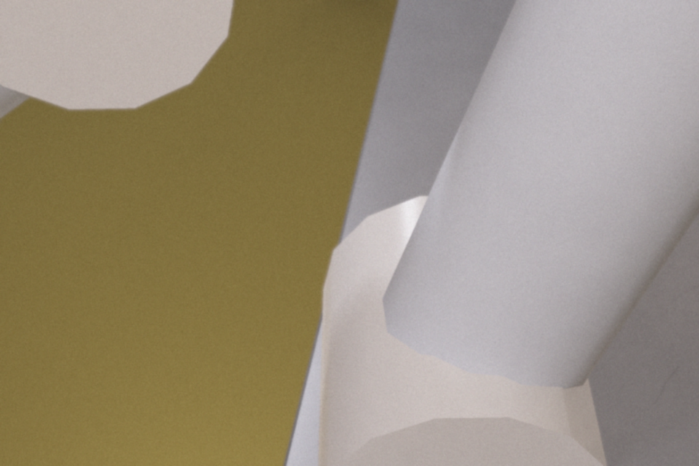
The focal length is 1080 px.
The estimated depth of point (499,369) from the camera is 30.5 centimetres.
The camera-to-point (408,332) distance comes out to 31.9 centimetres.
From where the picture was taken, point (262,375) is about 168.5 centimetres away.
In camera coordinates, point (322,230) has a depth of 194.1 centimetres.
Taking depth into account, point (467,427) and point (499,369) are 1.9 centimetres apart.
